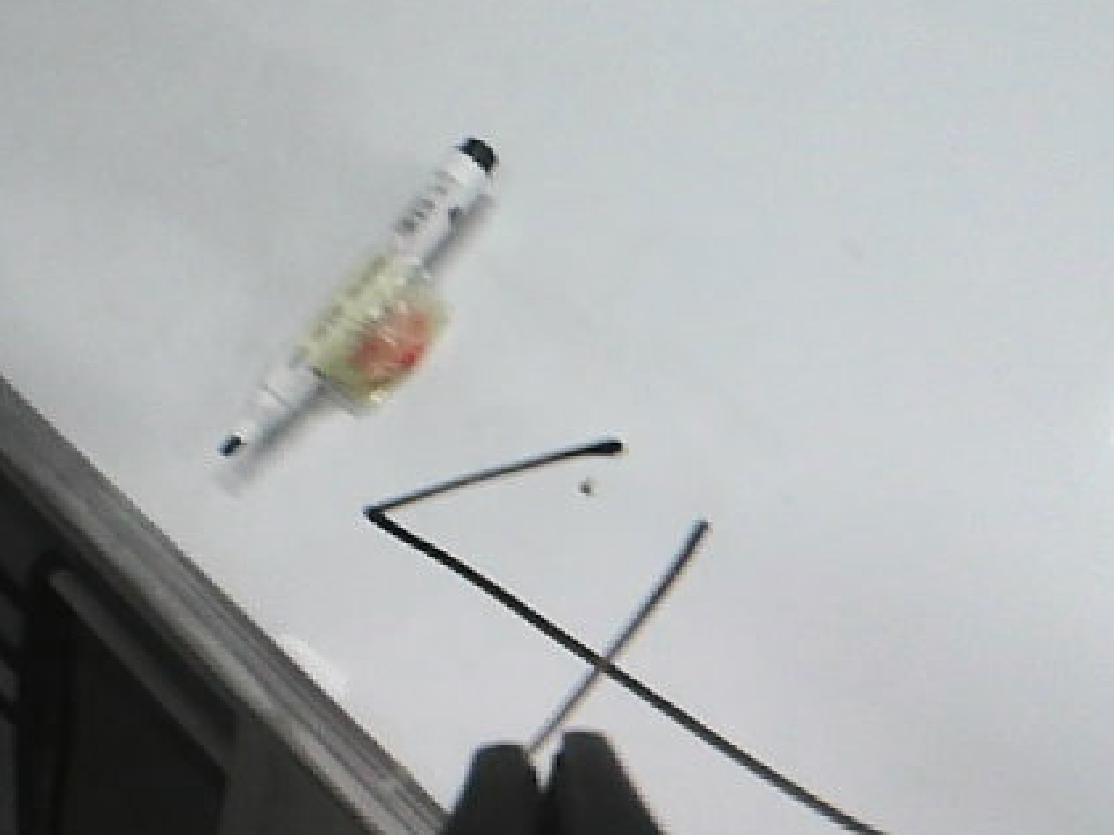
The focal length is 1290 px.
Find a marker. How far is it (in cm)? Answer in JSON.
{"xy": [380, 319], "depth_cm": 40.7}
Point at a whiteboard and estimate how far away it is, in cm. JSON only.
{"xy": [881, 165], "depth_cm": 39.7}
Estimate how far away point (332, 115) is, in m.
0.472
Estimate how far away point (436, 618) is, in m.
0.390
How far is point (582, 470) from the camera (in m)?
0.393
